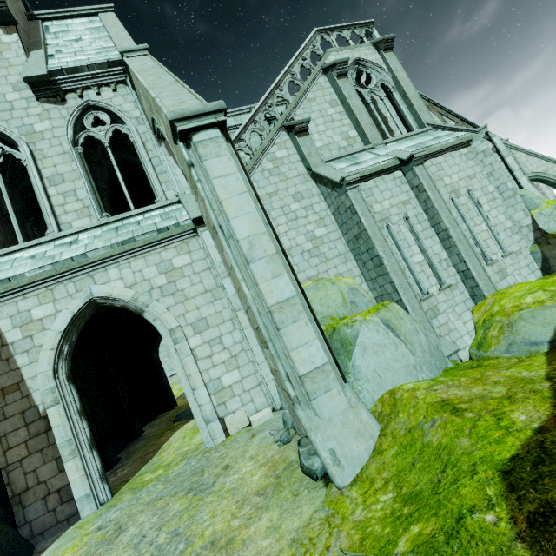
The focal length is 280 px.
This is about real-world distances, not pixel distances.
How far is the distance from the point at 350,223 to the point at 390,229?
158 centimetres

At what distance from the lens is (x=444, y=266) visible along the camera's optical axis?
10.5 metres

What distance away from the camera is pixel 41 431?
6.60 m

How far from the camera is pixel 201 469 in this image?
6.06 meters

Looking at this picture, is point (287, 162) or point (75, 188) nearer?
point (75, 188)

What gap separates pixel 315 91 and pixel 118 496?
1582 cm

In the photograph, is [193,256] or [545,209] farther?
[545,209]

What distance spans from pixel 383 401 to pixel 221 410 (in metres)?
4.92

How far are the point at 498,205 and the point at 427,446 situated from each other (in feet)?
41.3

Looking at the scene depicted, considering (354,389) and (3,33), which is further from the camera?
(3,33)

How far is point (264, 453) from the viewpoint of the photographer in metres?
5.34

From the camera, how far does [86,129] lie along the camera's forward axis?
10.3 meters

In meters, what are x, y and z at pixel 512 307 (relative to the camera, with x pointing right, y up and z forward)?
(4.07, -0.52, 4.82)

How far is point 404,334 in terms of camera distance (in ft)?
16.0

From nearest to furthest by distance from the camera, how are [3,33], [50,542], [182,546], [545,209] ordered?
[182,546], [50,542], [3,33], [545,209]

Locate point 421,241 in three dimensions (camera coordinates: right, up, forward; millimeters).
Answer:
(5459, 1402, 10555)

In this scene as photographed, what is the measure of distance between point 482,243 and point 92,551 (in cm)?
1425

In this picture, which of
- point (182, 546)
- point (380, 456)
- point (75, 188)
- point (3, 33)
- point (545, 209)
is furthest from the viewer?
point (545, 209)

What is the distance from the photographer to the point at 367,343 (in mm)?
4727

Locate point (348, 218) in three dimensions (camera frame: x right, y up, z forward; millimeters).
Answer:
(2585, 2172, 10148)

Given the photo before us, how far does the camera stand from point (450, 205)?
1120cm

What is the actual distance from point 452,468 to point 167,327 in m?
6.92

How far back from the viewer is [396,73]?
1323cm
